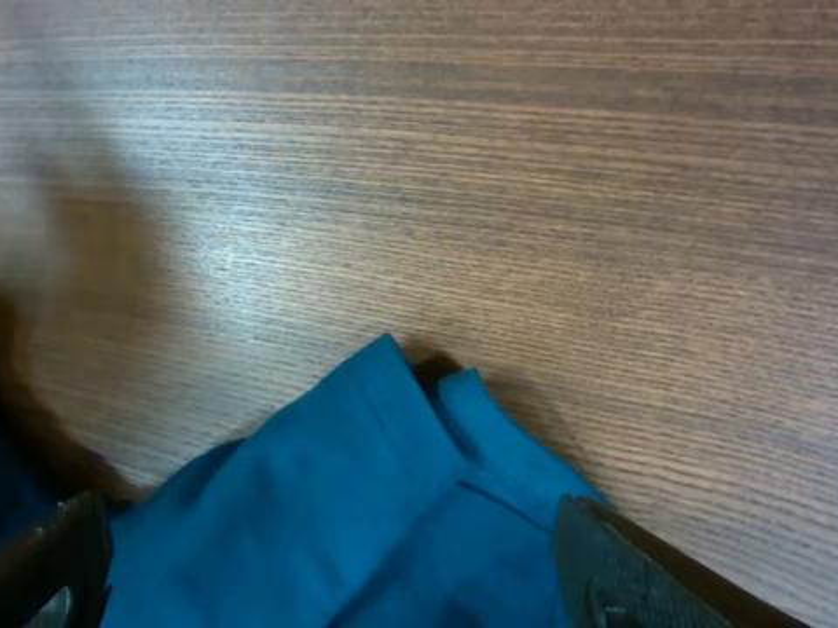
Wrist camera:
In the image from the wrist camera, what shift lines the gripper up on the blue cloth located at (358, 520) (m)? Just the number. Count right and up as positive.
0.005, -0.074

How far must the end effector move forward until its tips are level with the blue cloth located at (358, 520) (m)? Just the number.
0.075

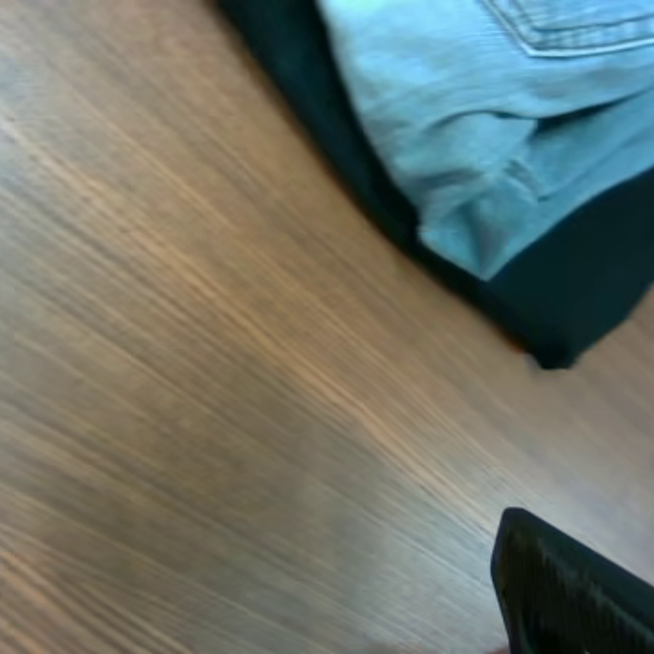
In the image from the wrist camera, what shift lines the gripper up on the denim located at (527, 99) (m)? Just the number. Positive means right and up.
0.100, 0.054

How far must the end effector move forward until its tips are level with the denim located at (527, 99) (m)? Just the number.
0.153

